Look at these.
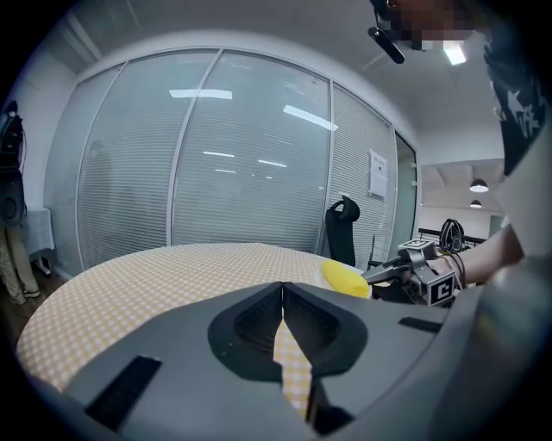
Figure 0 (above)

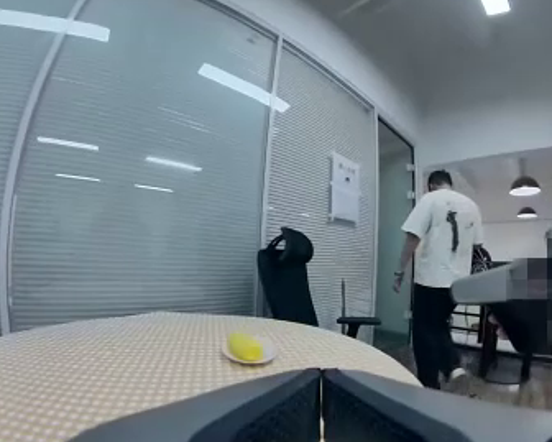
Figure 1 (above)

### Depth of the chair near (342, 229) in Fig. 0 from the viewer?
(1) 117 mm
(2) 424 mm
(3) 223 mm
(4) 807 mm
(4)

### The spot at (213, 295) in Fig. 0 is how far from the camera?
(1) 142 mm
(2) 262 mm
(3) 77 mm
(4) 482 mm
(2)

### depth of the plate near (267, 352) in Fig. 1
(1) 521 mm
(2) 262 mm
(1)

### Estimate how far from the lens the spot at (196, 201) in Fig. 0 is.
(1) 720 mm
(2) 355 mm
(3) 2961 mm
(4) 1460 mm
(1)

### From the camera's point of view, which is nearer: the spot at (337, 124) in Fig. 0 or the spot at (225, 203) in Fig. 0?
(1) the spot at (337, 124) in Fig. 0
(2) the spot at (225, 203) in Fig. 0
(2)

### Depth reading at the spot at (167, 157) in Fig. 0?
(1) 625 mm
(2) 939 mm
(1)

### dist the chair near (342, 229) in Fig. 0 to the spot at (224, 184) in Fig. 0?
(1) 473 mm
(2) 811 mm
(2)

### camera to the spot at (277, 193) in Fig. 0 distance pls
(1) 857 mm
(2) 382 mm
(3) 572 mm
(1)

